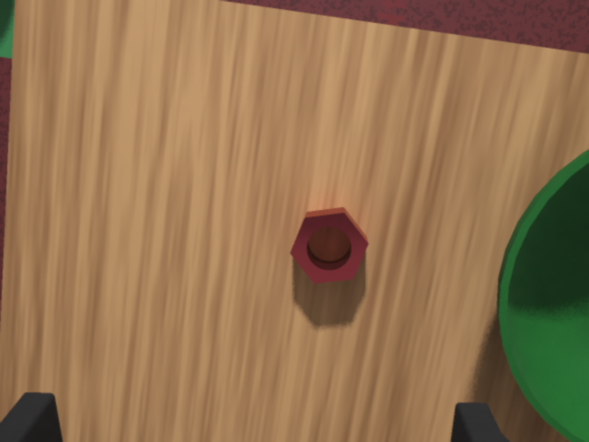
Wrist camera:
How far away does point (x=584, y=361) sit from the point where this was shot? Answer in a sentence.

I'd say 24.2 cm.

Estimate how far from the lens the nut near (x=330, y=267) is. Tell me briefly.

About 24.3 cm.

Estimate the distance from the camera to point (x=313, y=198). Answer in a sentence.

The camera is 25.0 cm from point (x=313, y=198).

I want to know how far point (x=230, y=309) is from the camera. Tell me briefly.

Close to 26.4 cm.

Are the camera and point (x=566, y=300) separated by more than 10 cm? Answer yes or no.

Yes

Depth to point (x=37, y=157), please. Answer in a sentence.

It's roughly 25.8 cm from the lens.

